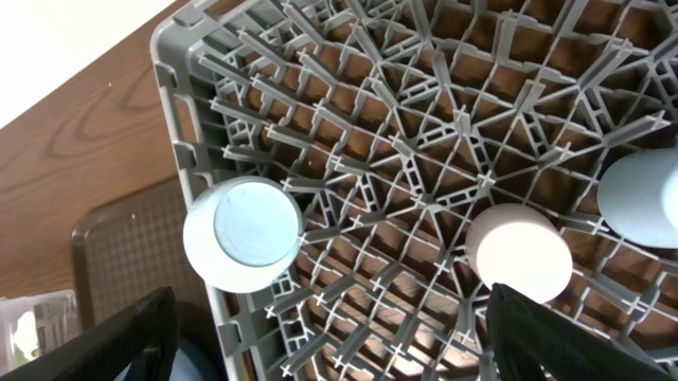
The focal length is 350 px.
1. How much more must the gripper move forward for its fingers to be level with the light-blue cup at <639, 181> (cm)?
~13.8 centimetres
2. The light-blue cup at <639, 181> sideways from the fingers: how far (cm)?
right by 20.2 centimetres
